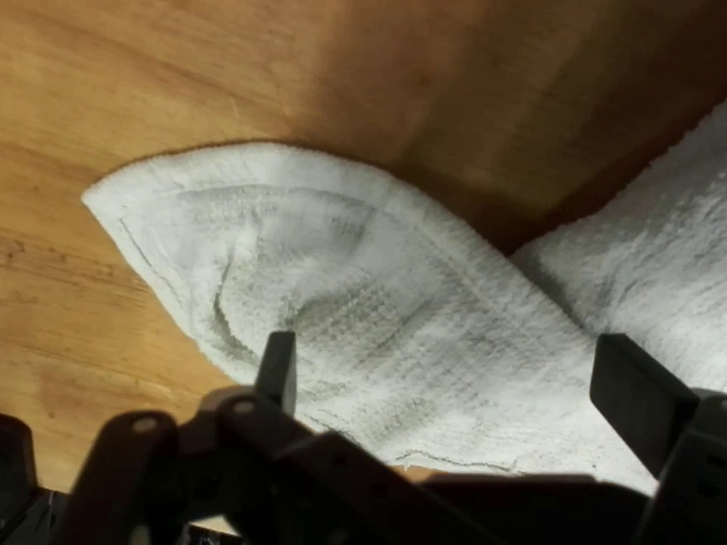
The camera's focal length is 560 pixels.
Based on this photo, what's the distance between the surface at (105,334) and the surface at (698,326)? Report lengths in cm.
23.5 cm

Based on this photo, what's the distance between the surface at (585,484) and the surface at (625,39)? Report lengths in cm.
11.7 cm

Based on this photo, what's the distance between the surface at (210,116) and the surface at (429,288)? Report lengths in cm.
9.0 cm

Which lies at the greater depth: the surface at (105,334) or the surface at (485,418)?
The surface at (105,334)

